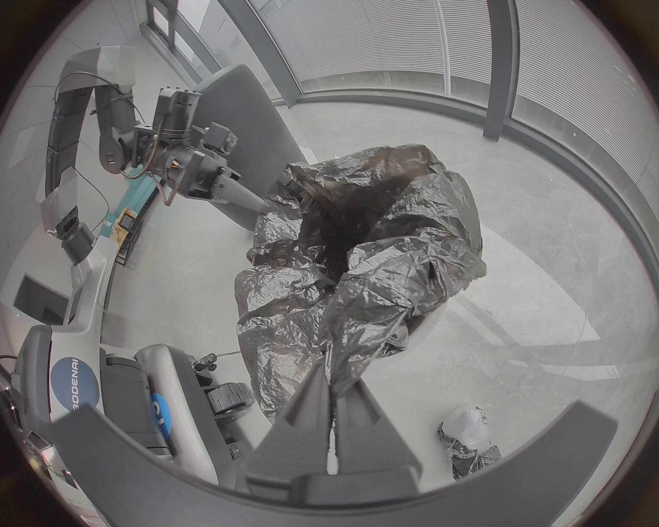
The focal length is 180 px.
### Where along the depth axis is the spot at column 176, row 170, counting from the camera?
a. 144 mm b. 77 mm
a

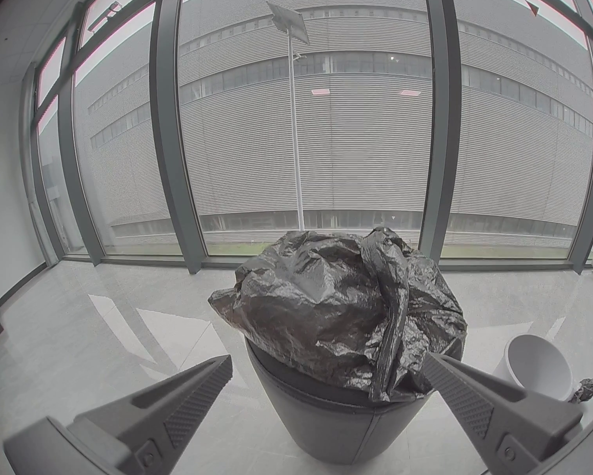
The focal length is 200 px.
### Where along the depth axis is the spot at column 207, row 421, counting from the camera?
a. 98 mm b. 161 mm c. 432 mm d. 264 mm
c

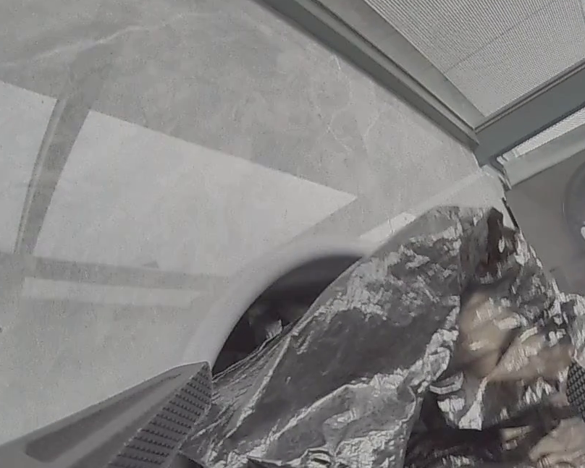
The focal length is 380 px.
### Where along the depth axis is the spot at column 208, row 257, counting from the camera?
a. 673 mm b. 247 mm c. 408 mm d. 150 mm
c

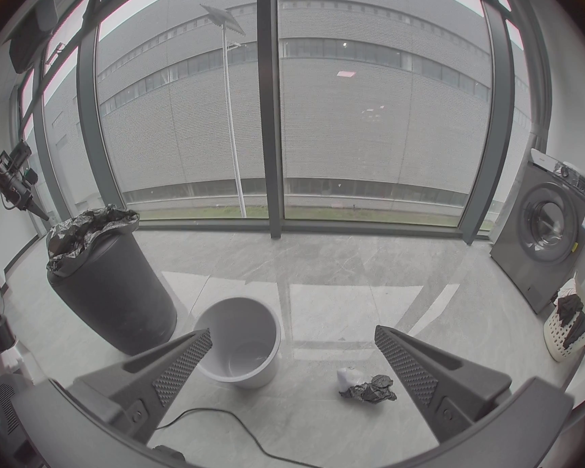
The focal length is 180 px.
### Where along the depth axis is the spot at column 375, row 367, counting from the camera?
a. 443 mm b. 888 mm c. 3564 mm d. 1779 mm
a

